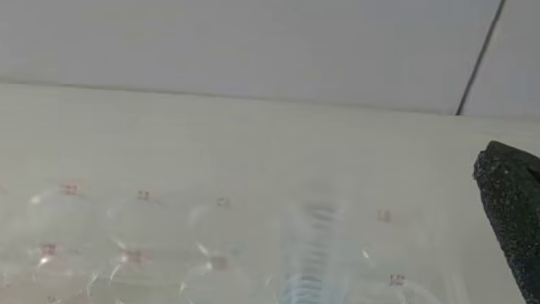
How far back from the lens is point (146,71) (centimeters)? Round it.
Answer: In camera coordinates, point (146,71) has a depth of 47 centimeters.
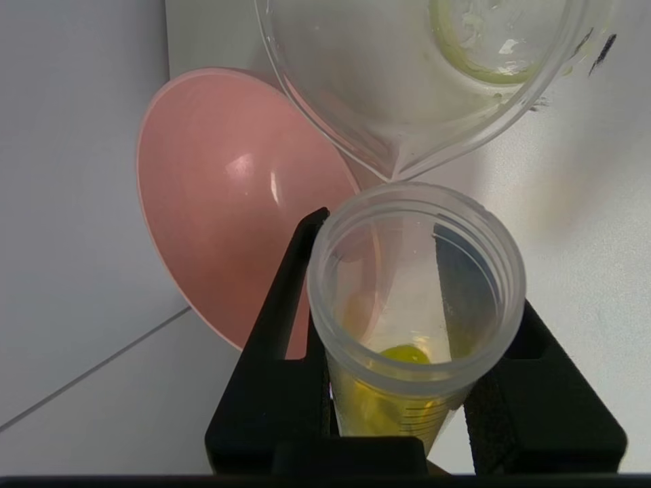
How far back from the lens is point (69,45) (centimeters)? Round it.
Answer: In camera coordinates, point (69,45) has a depth of 24 centimeters.
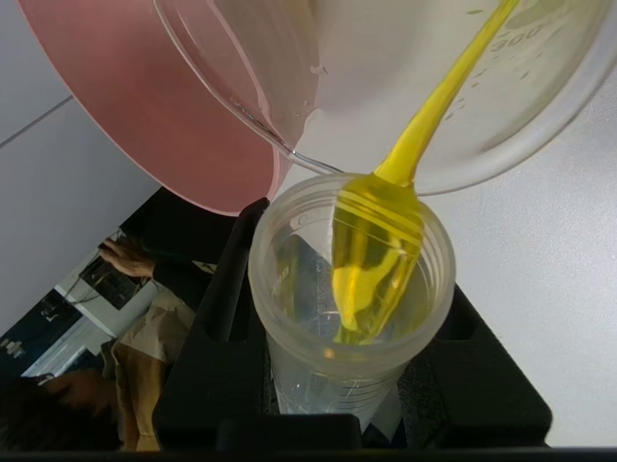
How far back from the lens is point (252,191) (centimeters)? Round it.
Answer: In camera coordinates, point (252,191) has a depth of 21 centimeters.
